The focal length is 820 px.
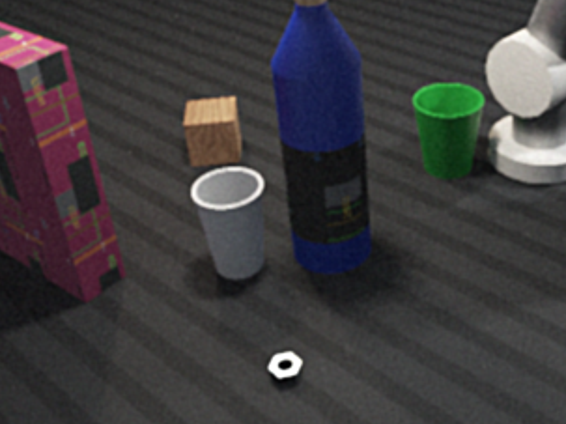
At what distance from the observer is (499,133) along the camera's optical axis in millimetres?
1024

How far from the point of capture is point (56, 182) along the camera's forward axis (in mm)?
813

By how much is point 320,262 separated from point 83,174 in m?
0.261

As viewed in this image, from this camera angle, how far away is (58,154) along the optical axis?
80.3cm

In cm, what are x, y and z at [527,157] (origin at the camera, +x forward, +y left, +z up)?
(97.3, -29.6, 6.5)

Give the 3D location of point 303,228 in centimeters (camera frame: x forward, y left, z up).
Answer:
(87.0, -2.2, -1.7)

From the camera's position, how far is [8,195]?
0.894m

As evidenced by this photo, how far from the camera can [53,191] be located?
0.814 m

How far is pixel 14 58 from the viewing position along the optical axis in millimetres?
755

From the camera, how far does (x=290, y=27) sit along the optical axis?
2.511 ft

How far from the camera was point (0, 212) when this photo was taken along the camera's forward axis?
0.933 m
